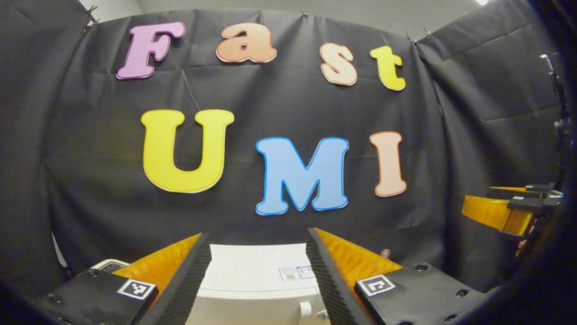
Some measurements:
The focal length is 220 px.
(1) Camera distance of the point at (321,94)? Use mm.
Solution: Somewhere near 828 mm.
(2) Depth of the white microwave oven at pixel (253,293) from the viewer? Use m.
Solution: About 0.373 m from the camera.
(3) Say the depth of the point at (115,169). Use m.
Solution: 0.578 m or so.
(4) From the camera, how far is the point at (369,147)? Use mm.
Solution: Maybe 854 mm.
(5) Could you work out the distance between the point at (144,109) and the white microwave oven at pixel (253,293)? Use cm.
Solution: ~77.5 cm
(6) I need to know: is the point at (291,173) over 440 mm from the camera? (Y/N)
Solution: Y
